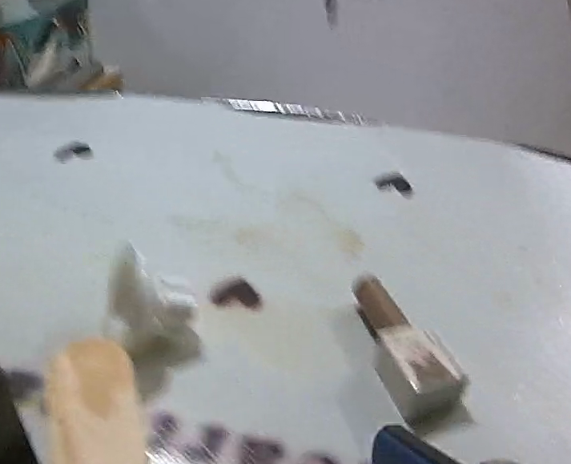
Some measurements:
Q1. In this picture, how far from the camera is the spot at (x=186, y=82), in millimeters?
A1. Somewhere near 1310 mm.

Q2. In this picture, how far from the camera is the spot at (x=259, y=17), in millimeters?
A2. Somewhere near 1203 mm.

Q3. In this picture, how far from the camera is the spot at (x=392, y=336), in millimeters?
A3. Somewhere near 279 mm.

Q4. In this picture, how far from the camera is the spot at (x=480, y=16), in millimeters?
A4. Somewhere near 1091 mm.

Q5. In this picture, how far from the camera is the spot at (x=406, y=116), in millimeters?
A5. Somewhere near 1233 mm.

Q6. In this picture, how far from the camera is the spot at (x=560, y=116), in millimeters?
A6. Somewhere near 1146 mm.

